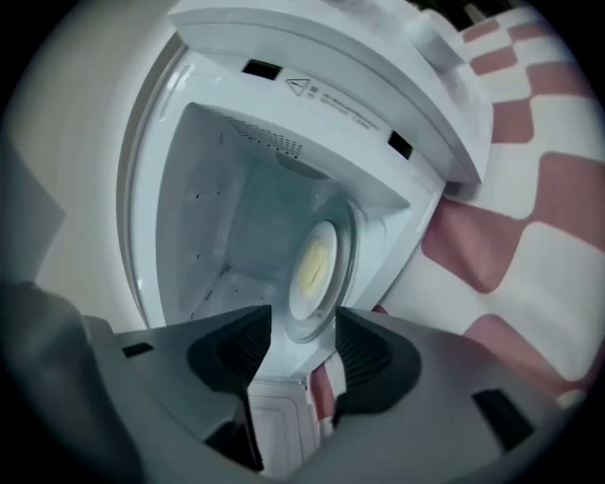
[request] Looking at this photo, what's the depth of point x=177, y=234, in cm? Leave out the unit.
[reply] 14.0
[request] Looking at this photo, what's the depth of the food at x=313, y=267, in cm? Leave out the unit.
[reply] 20.4
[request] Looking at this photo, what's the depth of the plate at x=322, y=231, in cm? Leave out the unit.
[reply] 21.4
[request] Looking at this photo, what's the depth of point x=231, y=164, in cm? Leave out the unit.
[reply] 20.4
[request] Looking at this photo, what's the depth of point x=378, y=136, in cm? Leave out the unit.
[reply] 7.5
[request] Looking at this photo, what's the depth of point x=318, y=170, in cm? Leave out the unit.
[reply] 15.1
